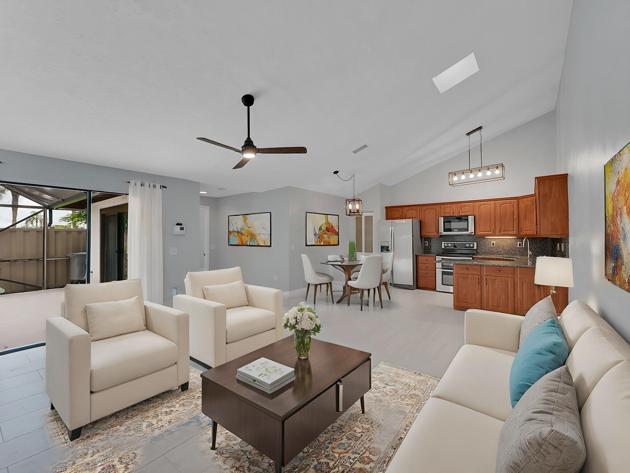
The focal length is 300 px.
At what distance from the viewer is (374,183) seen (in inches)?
293

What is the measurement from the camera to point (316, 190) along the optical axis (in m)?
6.91

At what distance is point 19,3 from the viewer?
1.71 meters

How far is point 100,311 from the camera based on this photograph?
2.33 metres

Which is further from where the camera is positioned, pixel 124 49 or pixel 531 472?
pixel 124 49

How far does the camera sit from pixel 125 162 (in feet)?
13.1

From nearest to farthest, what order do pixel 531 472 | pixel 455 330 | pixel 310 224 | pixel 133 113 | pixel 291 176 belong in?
pixel 531 472
pixel 133 113
pixel 455 330
pixel 291 176
pixel 310 224

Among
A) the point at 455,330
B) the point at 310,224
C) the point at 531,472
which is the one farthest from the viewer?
the point at 310,224

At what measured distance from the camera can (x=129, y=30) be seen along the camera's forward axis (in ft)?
6.62

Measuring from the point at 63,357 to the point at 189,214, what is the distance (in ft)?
11.5

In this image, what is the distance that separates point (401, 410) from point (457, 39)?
10.7 ft

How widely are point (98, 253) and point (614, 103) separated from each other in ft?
17.2

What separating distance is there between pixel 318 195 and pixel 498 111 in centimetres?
373

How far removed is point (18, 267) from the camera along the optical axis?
3.37 metres

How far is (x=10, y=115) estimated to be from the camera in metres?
2.61

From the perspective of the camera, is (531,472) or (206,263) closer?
(531,472)

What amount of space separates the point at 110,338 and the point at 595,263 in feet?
11.8

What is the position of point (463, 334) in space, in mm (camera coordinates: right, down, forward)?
(1841, 1213, 3797)

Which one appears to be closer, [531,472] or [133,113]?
[531,472]

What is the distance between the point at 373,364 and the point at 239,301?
1581 millimetres

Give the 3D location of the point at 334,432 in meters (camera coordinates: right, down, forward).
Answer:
(0.12, 1.24, 1.90)

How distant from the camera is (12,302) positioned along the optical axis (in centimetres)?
339

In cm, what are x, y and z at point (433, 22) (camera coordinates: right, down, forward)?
(100, -182, 261)
